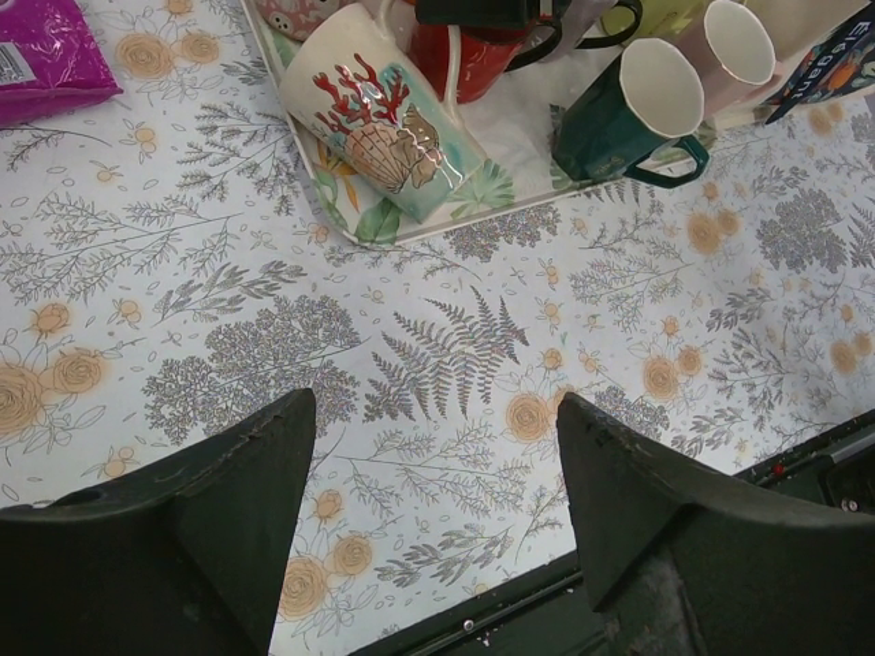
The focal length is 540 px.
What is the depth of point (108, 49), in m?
0.393
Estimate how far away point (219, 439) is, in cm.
10.3
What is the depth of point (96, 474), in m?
0.336
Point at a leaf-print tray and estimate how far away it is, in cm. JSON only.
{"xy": [512, 122], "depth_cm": 49.4}
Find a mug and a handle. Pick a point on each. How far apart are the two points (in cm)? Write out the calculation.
Mug: pixel (591, 151), depth ≈ 45.3 cm
Handle: pixel (688, 144), depth ≈ 42.6 cm
Offset across the image ≈ 7.1 cm
Depth offset = 45.3 - 42.6 = 2.7 cm
Distance = sqrt(offset across the image^2 + depth offset^2) = sqrt(7.1^2 + 2.7^2) = 7.6 cm
